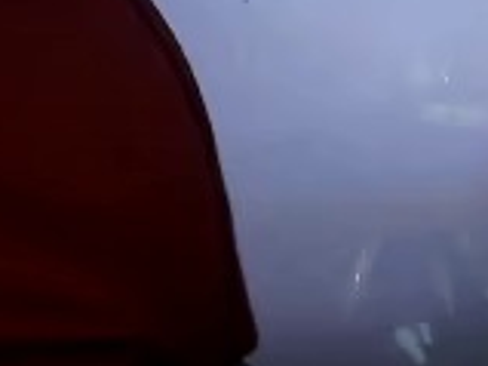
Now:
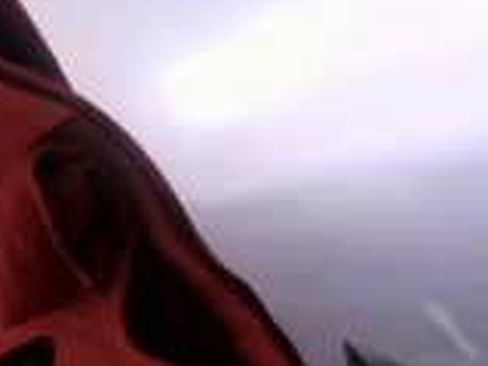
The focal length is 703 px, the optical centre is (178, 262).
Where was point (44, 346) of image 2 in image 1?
on the gripper
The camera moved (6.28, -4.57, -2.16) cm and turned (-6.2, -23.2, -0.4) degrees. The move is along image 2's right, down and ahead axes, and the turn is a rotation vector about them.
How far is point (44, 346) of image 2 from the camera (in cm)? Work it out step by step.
Match in image 1: it moves with the camera, so can't triangulate
Depth by eye ≈ 16.0 cm
